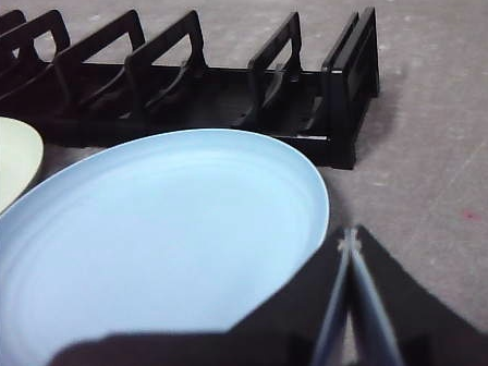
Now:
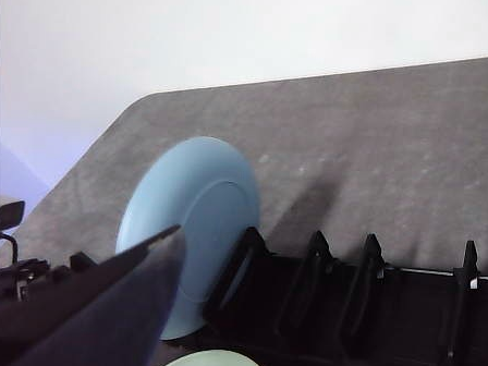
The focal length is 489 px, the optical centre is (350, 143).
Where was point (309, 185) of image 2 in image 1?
hidden
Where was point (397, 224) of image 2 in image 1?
[228, 58]
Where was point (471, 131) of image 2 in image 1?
[320, 8]
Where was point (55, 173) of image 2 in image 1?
out of view
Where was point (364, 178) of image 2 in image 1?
[203, 31]
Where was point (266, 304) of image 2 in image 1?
[55, 96]
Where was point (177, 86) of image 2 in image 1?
out of view
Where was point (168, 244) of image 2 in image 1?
on the gripper
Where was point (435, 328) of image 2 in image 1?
[246, 109]
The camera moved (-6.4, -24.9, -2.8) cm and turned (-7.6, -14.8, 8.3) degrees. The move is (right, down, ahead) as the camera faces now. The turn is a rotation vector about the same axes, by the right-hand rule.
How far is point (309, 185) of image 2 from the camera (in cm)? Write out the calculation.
Same point in image 1: hidden, so can't triangulate
Depth by eye: about 67.0 cm
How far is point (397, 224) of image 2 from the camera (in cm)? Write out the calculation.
Same point in image 1: (228, 58)
Lens distortion: small
Without the rotation = (228, 58) rotated by (7.6, 14.8, -8.3) degrees = (339, 3)
Shift in y = 3 - 224 = -221 px
Pixels from centre = 3 - 143 = -140 px
Depth = (focal length * move down - pixels from centre * move ahead) / shift = (489 * (-24.9) - (-140) * (-2.8)) / (-221) = (-12176.1 - 392) / (-221) = -12568.1 / (-221) = 56.9 cm
